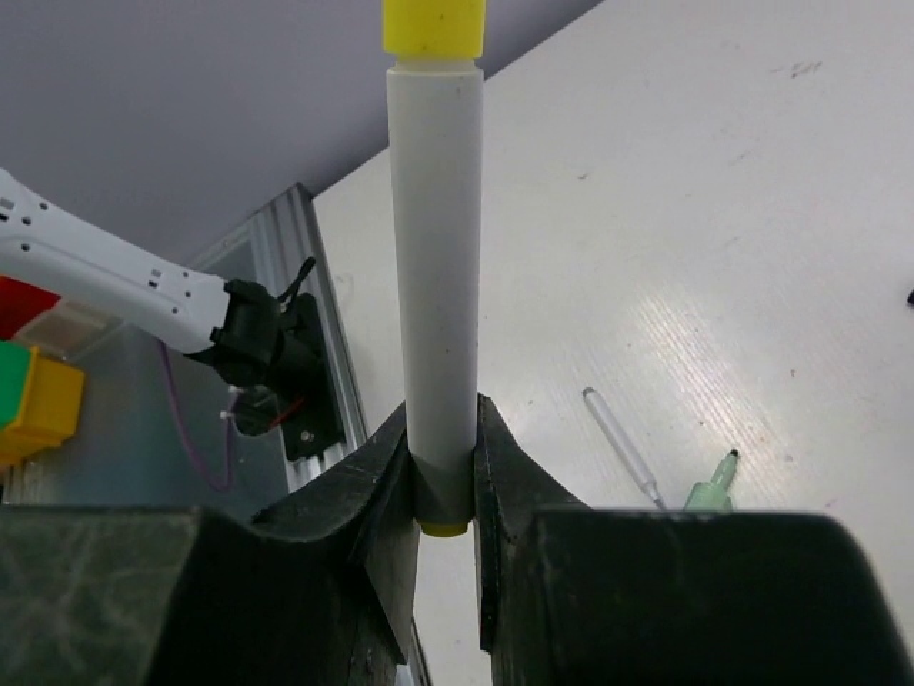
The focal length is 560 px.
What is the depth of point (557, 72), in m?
0.651
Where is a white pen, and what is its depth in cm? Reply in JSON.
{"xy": [614, 432], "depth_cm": 45.5}
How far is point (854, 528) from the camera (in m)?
0.365
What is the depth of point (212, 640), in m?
0.035
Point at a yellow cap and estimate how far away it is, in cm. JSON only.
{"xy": [430, 29], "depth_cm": 7.2}
